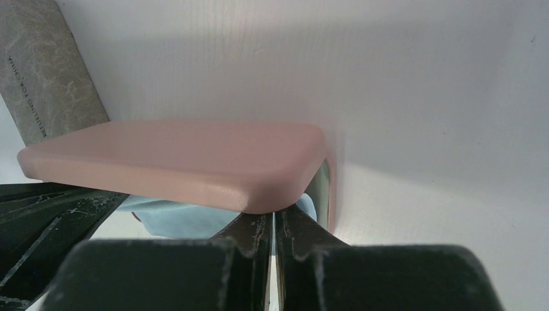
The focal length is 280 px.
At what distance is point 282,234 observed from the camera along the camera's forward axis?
8.1cm

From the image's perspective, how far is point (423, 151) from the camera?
0.482 feet

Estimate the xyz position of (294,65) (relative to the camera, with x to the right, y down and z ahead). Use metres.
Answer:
(0.010, -0.054, 0.164)

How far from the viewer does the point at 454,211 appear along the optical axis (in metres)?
0.147

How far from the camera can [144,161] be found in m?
0.119

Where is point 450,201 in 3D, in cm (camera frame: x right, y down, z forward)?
(9.2, 2.4, 14.6)

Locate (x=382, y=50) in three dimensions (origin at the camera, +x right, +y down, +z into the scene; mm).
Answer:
(55, -55, 145)

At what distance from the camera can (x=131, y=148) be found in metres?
0.137

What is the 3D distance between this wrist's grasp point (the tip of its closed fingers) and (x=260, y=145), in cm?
3.0

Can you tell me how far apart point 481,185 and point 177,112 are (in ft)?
0.636

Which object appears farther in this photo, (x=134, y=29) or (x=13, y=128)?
(x=13, y=128)

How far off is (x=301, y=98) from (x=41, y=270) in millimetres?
182

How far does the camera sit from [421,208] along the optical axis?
15.3 cm

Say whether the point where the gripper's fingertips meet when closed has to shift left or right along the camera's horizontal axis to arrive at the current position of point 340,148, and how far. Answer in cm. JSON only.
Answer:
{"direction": "right", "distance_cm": 3.9}

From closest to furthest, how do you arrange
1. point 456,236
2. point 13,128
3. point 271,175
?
point 271,175, point 456,236, point 13,128

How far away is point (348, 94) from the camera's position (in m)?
0.156

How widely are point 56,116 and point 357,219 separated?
0.226 metres

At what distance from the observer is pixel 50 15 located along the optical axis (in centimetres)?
21.7

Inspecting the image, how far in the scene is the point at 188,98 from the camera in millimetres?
198

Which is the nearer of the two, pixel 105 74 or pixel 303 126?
pixel 303 126

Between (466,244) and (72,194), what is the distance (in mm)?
222

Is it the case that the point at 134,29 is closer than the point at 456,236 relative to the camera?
No

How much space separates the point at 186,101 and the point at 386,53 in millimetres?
134

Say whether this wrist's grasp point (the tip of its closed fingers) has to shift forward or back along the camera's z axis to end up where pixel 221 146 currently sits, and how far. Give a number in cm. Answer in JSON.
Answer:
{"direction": "back", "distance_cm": 1.8}

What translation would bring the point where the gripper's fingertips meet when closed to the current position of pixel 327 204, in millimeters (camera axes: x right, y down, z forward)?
(33, 13, 23)

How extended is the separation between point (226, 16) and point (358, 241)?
162 millimetres

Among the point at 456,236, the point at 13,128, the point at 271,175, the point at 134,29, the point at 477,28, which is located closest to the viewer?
the point at 271,175
